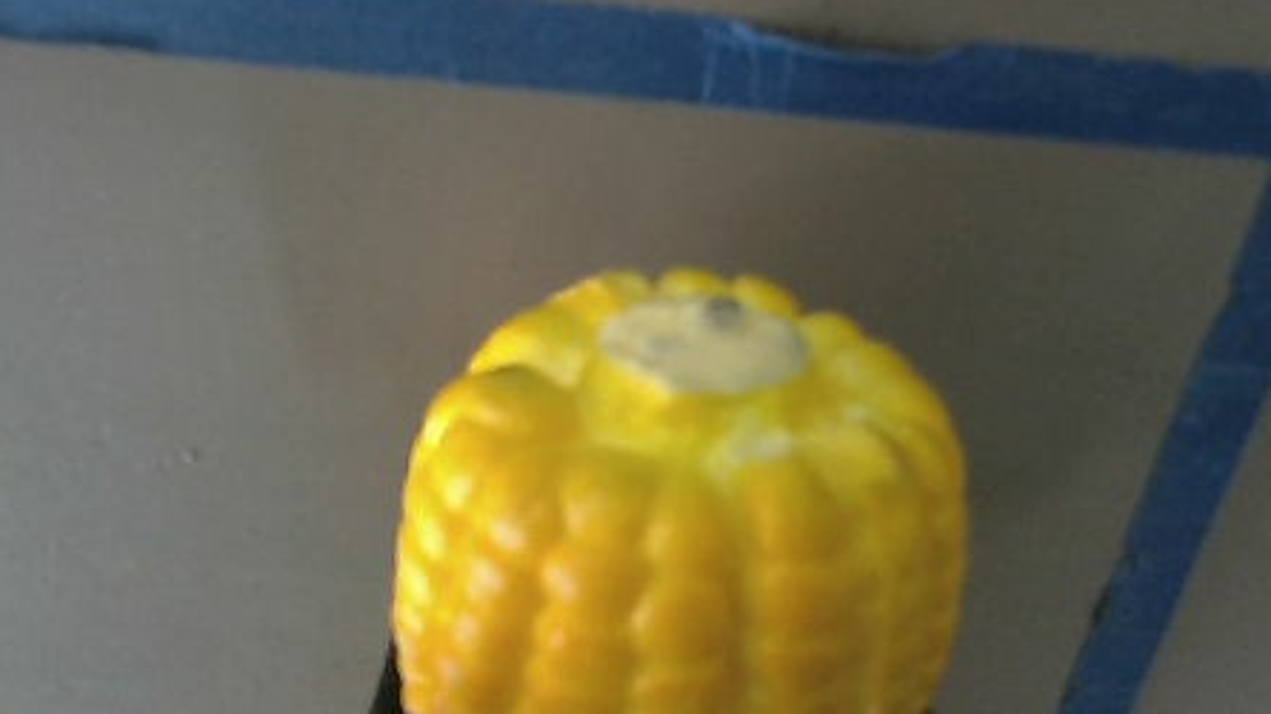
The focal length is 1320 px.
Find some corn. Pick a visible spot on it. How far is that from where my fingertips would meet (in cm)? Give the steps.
Where the fingertips would meet: at (626, 690), depth ≈ 16.0 cm
Corn: at (684, 532), depth ≈ 10.2 cm
Forward = object depth - fingertip depth = 10.2 - 16.0 = -5.8 cm
Right of the fingertips ≈ 0.0 cm
Down from the fingertips ≈ -3.3 cm
Distance = sqrt(forward^2 + right^2 + down^2) = sqrt((-5.8)^2 + 0.0^2 + (-3.3)^2) = 6.7 cm
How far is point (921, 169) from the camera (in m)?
0.137
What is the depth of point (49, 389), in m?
0.147
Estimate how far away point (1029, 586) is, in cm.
16.3
